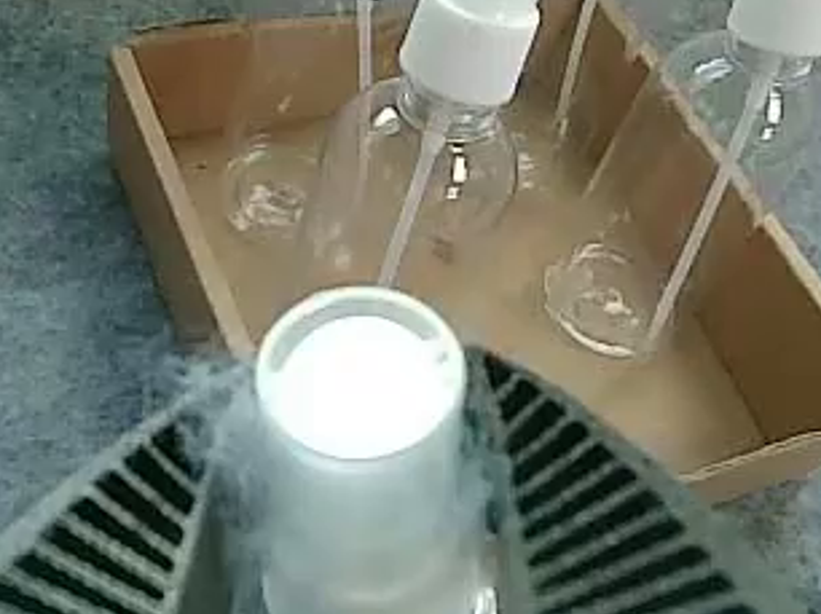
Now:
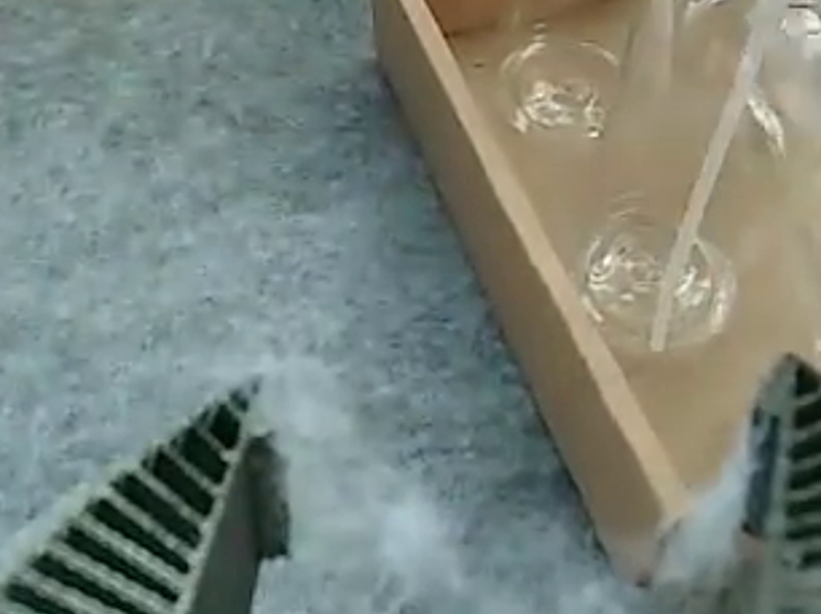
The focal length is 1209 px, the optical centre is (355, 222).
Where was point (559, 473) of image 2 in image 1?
hidden
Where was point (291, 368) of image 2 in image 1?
[0, 434]
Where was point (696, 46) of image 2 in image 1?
[373, 170]
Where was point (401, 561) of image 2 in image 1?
hidden
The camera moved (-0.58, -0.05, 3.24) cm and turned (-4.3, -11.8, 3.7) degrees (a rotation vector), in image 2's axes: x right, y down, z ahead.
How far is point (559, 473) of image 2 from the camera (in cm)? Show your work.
Match in image 1: hidden, so can't triangulate
Depth by eye ~ 24.9 cm
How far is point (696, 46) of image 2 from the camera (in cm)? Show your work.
Match in image 1: (373, 170)
Lens distortion: small
Corrected for the turn = (373, 170) rotated by (4.3, 11.8, -3.7) degrees = (621, 67)
Shift in x = 621 - 696 = -75 px
Pixels from centre = 621 - 355 = 266 px
Depth = (focal length * move right - pixels from centre * move ahead) / shift = (1209 * (-0.58) - 266 * 3.24) / (-75) = (-701.22 - 861.84) / (-75) = -1563.06 / (-75) = 20.8 cm
